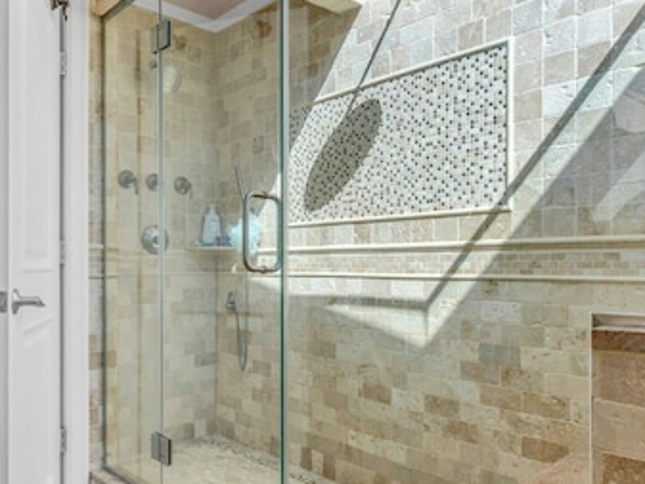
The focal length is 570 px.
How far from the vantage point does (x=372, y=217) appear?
2.45 meters

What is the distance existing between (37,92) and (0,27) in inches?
14.4

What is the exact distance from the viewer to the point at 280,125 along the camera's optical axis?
6.54 ft

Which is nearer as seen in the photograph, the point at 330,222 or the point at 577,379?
the point at 577,379

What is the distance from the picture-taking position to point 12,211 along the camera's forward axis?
147cm

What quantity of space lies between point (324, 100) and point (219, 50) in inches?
18.2

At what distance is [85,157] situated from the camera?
2225 mm

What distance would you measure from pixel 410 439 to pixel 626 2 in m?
1.60

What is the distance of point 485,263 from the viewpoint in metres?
2.12

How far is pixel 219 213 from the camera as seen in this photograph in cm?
221

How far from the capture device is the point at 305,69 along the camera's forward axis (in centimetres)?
222

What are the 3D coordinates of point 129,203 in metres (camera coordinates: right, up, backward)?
(-0.82, 0.16, -2.36)

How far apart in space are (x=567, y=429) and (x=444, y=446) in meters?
0.45

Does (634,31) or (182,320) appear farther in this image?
(182,320)

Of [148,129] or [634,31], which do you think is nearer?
[634,31]

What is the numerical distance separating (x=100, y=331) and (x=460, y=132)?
5.35 feet

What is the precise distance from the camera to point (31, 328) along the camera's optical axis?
67.1 inches

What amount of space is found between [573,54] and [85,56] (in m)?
1.77

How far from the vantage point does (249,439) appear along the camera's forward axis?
2125 millimetres

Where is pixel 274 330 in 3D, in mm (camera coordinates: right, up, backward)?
(-175, -313, -1999)

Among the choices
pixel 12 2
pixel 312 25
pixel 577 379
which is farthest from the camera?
pixel 312 25

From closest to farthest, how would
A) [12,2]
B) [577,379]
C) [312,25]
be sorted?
[12,2]
[577,379]
[312,25]

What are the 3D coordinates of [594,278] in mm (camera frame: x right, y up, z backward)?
(788, -110, -1753)
